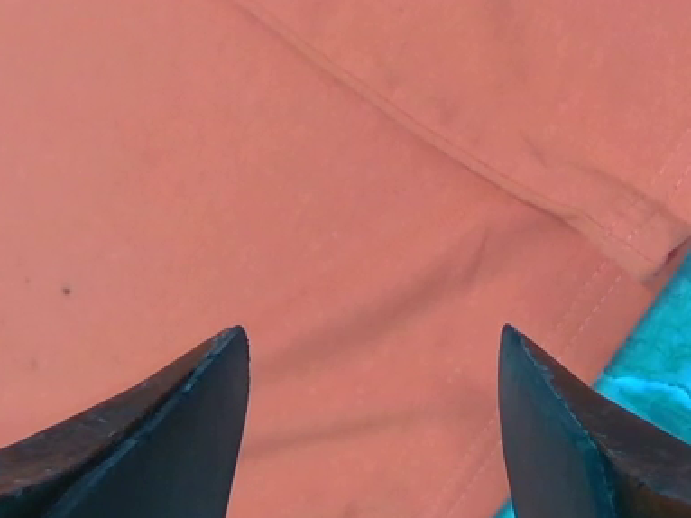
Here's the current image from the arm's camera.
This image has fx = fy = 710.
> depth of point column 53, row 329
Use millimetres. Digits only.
305
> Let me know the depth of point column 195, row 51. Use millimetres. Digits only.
264
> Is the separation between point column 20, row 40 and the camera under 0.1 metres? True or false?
False.
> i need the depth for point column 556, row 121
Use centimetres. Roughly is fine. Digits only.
21
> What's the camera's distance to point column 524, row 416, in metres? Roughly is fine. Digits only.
0.11
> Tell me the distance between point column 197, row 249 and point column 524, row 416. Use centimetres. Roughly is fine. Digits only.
18
